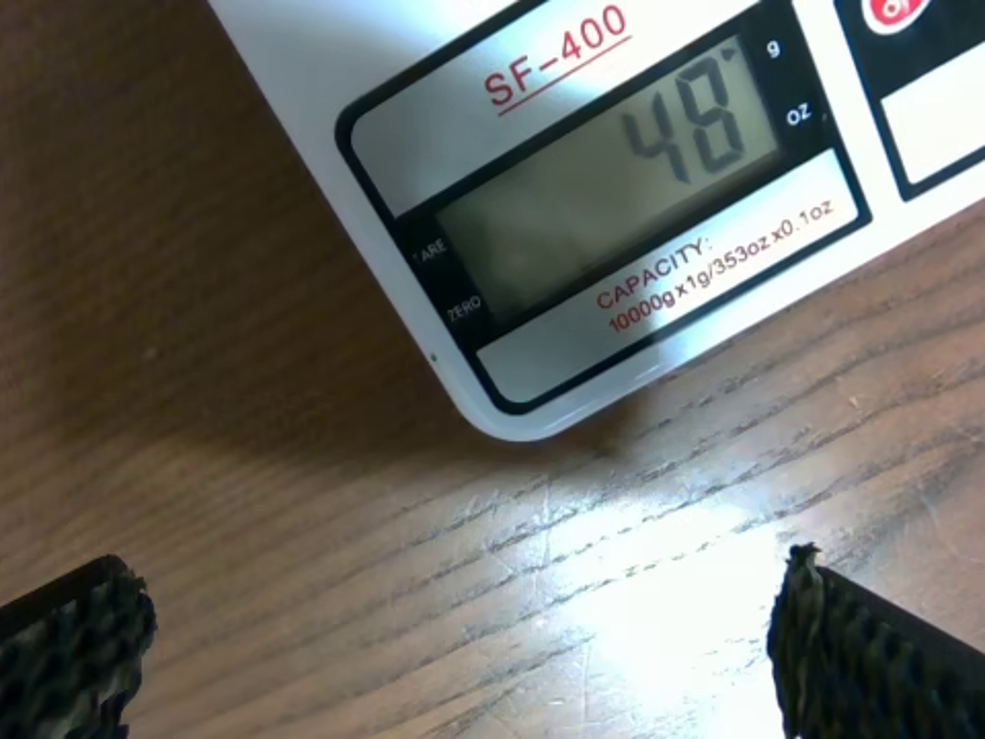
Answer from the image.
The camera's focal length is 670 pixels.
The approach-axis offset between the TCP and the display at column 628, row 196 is 35 mm.
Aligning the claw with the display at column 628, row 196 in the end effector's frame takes 27 mm right and 51 mm up.
